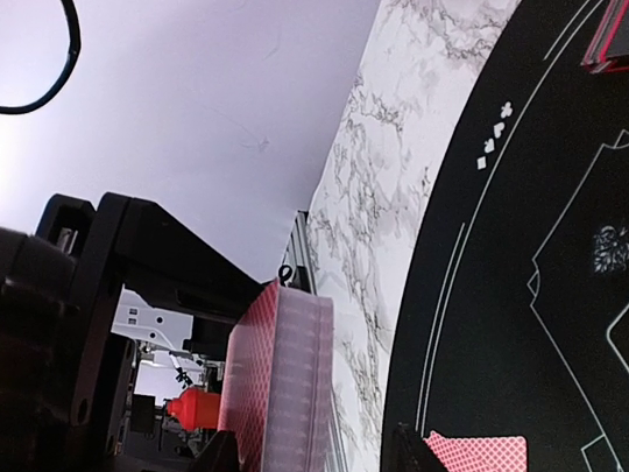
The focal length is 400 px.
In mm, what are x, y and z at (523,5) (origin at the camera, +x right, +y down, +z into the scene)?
(115, -127, 175)

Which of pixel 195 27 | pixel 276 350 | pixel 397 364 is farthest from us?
pixel 195 27

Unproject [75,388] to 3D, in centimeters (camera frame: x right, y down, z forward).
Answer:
(-6.3, 4.0, 8.7)

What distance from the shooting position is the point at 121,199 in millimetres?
113

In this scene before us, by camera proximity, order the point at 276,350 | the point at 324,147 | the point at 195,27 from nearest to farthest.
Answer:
the point at 276,350 < the point at 195,27 < the point at 324,147

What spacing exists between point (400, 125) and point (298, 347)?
0.894 feet

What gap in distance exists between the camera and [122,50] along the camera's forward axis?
459mm

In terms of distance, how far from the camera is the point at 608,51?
0.116 meters

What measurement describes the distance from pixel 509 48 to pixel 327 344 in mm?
192

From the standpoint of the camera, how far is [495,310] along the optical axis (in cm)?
17.6

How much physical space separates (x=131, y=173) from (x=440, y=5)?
511 millimetres

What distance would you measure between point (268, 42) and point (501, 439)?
1.617ft

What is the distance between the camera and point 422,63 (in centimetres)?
29.5

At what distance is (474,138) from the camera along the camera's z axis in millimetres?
214

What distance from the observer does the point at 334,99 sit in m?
0.537

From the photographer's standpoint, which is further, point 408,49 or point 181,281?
point 408,49

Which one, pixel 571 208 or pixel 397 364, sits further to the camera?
pixel 397 364

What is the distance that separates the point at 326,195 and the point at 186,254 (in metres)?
0.397

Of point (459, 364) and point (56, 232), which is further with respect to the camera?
point (459, 364)

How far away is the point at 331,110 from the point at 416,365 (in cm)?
40.7

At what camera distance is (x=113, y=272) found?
111 mm

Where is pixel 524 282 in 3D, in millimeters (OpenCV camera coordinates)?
(93, 20, 160)

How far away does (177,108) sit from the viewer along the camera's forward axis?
0.528 metres
